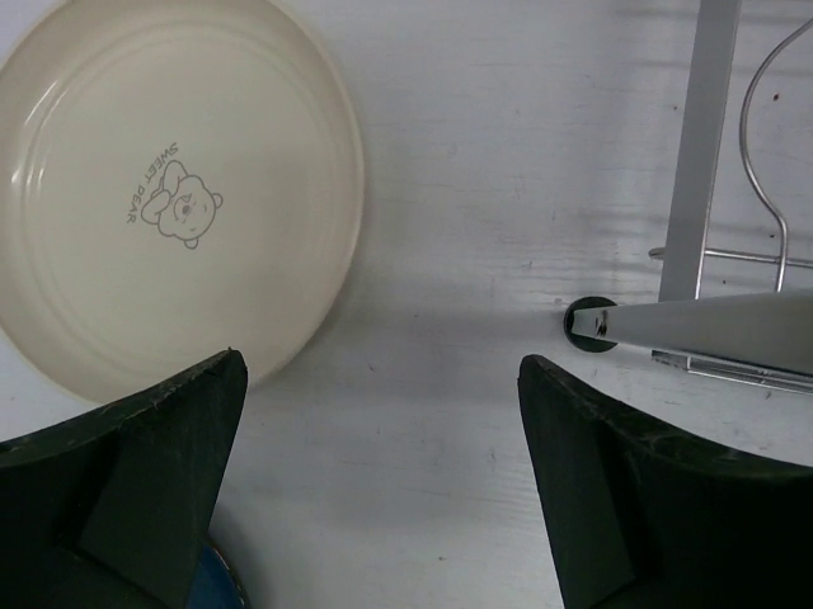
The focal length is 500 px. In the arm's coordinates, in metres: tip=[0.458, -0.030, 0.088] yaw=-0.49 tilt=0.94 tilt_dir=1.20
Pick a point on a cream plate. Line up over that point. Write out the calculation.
Cream plate: at (182, 168)
Spot straight below the gripper: (411, 354)
Error right in the picture ~ -0.111 m
Error up in the picture ~ 0.087 m
Picture right, in the arm's axes = (cos(yaw), sin(yaw)) = (cos(-0.49), sin(-0.49)) = (0.882, -0.471)
Picture up, in the arm's axes = (-sin(yaw), cos(yaw)) = (0.471, 0.882)
Move = error right * picture right + error up * picture up = -0.111 * (0.882, -0.471) + 0.087 * (0.471, 0.882) = (-0.057, 0.129) m
New position = tip + move = (0.458, -0.030) + (-0.057, 0.129) = (0.401, 0.099) m
Length of the move = sqrt((-0.057)**2 + 0.129**2) = 0.141 m
Lined up before moving (within 0.02 m)? 0.141 >= 0.02, so no
